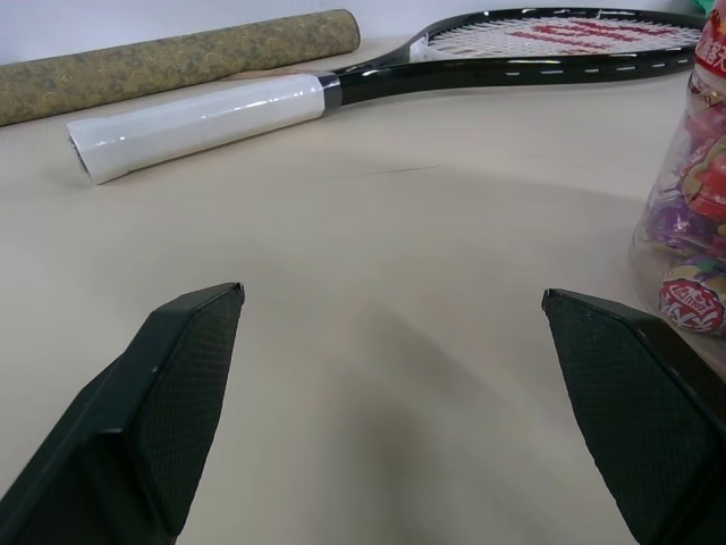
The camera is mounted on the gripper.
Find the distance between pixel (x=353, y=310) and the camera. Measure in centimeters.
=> roughly 15.9 cm
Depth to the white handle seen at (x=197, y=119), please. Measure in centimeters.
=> roughly 26.1 cm
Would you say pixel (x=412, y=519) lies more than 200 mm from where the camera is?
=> no
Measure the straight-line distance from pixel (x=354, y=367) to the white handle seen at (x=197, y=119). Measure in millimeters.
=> roughly 195 mm
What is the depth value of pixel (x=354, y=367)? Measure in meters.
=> roughly 0.138 m
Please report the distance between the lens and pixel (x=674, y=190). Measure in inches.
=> roughly 5.6 in
